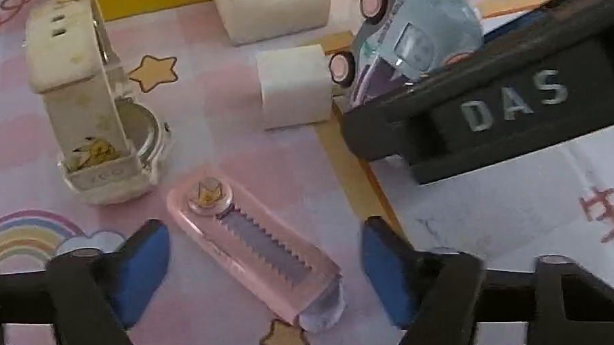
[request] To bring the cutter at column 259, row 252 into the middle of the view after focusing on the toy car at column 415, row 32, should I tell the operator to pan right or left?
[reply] Left.
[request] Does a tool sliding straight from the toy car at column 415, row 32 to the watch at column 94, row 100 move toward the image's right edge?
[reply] No.
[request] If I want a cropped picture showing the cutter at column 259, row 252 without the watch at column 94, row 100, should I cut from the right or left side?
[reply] Left.
